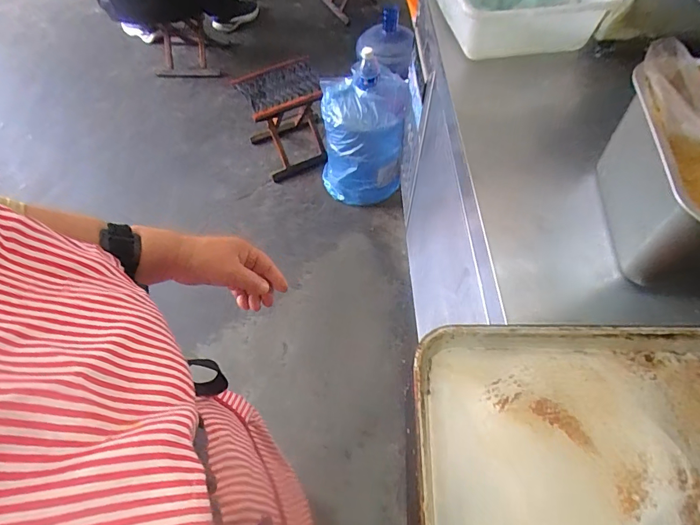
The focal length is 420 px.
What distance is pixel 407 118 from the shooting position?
4.295 ft

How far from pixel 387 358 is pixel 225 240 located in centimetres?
93.8

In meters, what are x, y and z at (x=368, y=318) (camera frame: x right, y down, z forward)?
(0.060, 0.183, 1.380)

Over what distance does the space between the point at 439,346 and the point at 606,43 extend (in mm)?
733

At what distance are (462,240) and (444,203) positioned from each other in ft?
0.39

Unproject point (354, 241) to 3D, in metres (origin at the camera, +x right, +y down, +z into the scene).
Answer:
(0.017, -0.077, 1.576)

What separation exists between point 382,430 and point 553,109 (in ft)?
2.98

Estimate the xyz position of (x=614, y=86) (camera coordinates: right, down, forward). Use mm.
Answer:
(494, -329, 789)

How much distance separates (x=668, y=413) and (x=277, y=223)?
1.39 metres

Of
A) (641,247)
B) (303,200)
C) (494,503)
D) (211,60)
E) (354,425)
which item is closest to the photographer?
(494,503)

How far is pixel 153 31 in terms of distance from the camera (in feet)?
6.42

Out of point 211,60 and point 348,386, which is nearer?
point 348,386

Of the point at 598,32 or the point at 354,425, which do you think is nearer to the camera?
the point at 598,32

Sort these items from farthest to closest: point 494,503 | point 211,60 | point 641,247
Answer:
point 211,60, point 641,247, point 494,503

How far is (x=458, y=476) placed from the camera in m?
0.34

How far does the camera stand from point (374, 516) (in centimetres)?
110.3

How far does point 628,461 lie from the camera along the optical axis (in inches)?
13.52

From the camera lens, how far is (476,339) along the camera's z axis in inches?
15.17

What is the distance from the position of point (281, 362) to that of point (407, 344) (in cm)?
40.0

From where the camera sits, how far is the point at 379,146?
1366mm

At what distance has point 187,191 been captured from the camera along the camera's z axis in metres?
1.86

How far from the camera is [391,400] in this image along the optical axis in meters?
1.23

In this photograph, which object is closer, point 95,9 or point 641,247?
point 641,247
